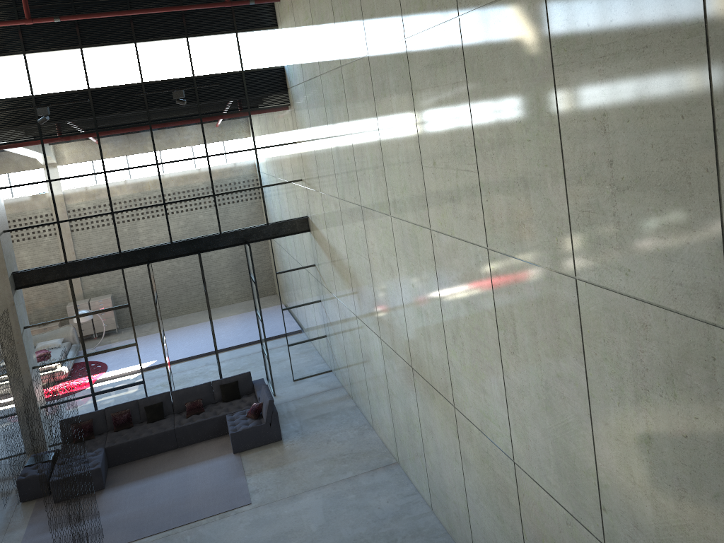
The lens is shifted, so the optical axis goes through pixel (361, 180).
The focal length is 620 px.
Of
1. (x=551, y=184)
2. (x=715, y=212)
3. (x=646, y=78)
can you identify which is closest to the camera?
(x=715, y=212)

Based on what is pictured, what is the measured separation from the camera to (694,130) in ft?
11.6

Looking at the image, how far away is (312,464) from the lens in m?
11.1

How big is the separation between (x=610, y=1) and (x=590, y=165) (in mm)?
1143

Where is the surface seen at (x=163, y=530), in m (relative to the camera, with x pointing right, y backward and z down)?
(-3.14, -9.82, 5.54)

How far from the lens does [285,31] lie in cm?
1343

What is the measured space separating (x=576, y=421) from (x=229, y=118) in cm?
1055

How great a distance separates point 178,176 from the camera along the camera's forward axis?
1371 cm

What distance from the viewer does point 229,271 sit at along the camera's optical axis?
22.0 m

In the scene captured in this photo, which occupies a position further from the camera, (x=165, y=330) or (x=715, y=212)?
(x=165, y=330)

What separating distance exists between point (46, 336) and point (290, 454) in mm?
5839

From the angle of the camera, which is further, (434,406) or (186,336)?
(186,336)

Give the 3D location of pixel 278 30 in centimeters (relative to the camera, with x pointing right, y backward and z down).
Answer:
(-189, -1412, -343)

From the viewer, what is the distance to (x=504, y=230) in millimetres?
5808

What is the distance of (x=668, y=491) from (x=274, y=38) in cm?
1199

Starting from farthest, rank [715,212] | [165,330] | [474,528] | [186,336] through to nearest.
1. [165,330]
2. [186,336]
3. [474,528]
4. [715,212]

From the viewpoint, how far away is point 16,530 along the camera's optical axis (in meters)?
10.4

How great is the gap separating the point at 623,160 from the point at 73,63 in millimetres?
11957

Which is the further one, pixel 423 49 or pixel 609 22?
pixel 423 49

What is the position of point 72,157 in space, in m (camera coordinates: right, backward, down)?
(-6.09, -13.04, -0.49)

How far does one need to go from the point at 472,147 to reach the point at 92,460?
9.85 metres

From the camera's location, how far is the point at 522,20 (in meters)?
4.96

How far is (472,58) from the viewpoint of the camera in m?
5.82
